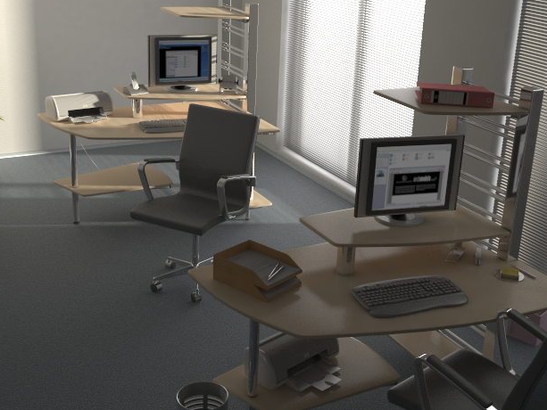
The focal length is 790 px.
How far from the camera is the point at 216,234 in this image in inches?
225

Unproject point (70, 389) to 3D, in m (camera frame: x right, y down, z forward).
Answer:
(-0.97, 0.88, 3.92)

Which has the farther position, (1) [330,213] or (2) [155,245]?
(2) [155,245]

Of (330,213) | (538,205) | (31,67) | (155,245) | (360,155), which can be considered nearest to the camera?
(360,155)

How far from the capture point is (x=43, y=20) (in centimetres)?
689

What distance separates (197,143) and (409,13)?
1.83 metres

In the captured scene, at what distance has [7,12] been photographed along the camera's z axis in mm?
6731

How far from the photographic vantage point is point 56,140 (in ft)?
24.0

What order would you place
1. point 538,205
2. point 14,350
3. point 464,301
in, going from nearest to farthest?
point 464,301 < point 14,350 < point 538,205

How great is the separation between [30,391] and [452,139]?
2.33m

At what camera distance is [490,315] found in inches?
126

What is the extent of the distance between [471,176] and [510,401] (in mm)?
1508

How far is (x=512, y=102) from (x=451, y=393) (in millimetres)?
2349

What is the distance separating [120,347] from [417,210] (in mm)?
1754

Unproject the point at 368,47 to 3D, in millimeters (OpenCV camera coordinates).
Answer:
(733, -1221, 6065)

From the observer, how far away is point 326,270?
3550mm

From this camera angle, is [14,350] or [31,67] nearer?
[14,350]

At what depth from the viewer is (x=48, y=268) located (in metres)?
5.12

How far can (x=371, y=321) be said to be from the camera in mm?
3135

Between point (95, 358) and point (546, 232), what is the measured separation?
2675mm

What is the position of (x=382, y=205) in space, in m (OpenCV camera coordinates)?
(0.50, 0.00, 3.61)

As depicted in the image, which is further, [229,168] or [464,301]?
[229,168]

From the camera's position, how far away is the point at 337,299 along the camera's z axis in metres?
3.30
